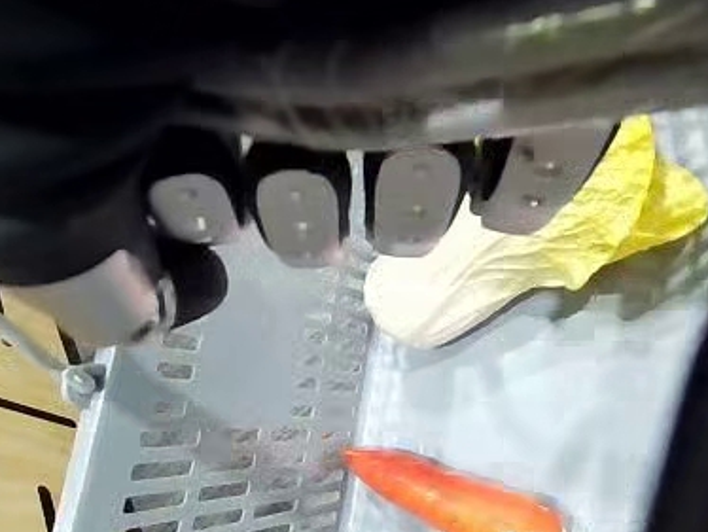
(1) Is it more than 16 cm from the camera to the cabbage at (531, 260)?
Solution: Yes
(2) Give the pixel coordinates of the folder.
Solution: Not in view
(3) Identify whichever of the spot at pixel (112, 303) and the basket at (230, 515) lies farther from the camera.
Solution: basket at (230, 515)
(4) How far do you reckon the spot at pixel (459, 389) is from the carrot at (464, 512), in cm? Roughly is fine.
Solution: 7
(5) Tell me if the spot at pixel (417, 127) is nearer to the camera than 10 cm.
Solution: Yes
